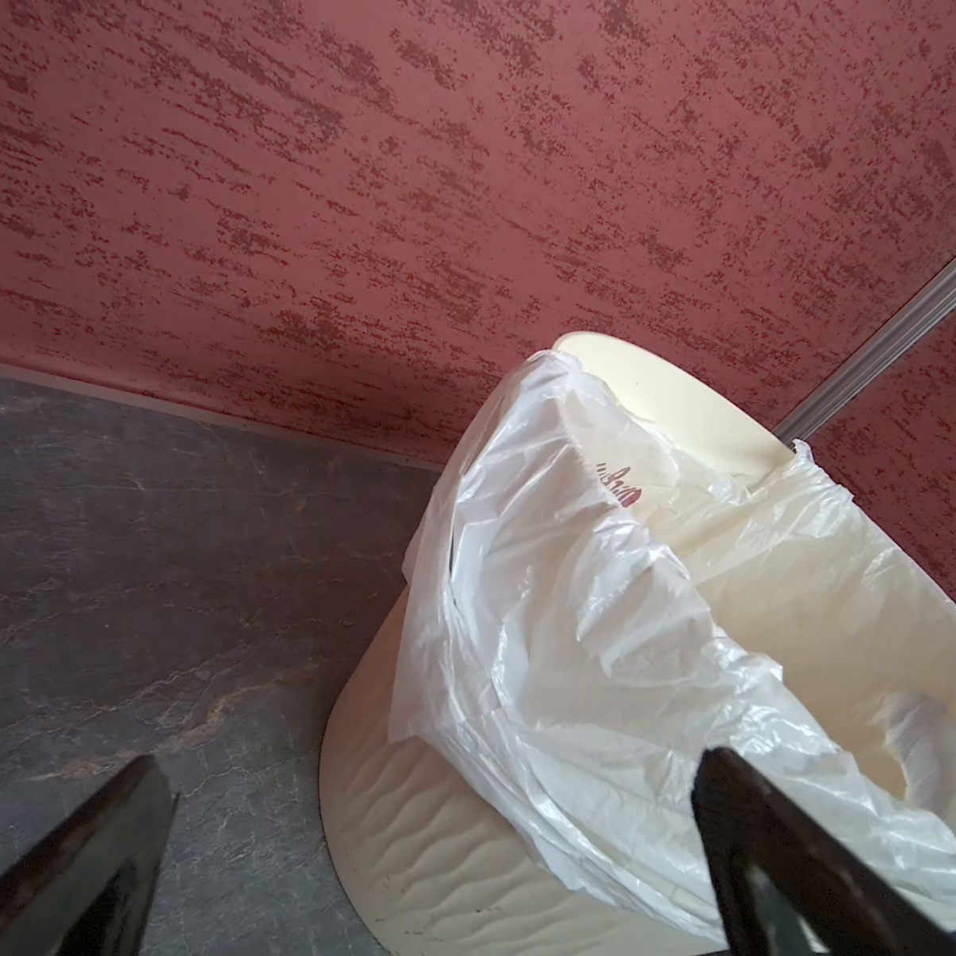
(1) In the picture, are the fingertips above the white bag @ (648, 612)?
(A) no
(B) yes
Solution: A
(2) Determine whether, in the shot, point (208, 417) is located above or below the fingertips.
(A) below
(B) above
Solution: B
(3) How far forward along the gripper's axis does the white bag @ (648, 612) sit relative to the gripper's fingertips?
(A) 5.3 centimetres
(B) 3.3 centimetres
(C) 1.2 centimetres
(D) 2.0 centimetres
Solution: A
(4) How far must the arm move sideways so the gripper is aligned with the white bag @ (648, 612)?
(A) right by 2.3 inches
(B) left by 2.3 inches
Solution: A
